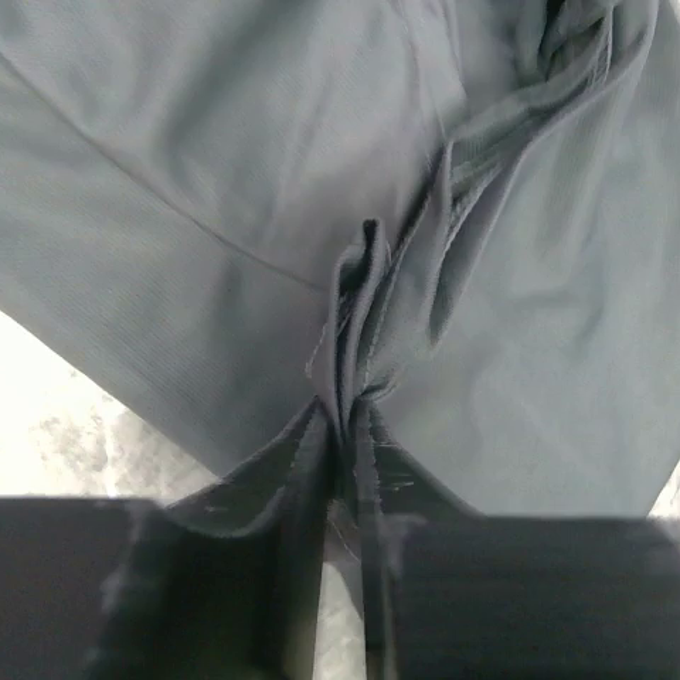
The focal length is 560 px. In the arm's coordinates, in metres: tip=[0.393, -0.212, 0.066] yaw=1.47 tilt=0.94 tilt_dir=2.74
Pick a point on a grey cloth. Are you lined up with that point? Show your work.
Grey cloth: pixel (473, 216)
Where the gripper would land if it went straight down: (295, 392)
Offset right in the image ~ 0.058 m
Offset up in the image ~ 0.063 m
Image right, in the arm's axes = (cos(yaw), sin(yaw)) = (cos(1.47), sin(1.47)) = (0.101, 0.995)
Image up, in the arm's axes = (-sin(yaw), cos(yaw)) = (-0.995, 0.101)
Move = offset right * image right + offset up * image up = 0.058 * (0.101, 0.995) + 0.063 * (-0.995, 0.101) = (-0.057, 0.064) m
New position = tip + move = (0.393, -0.212) + (-0.057, 0.064) = (0.336, -0.148) m
Distance to move = sqrt((-0.057)**2 + 0.064**2) = 0.086 m
Lined up (within 0.02 m)? 0.086 >= 0.02, so no
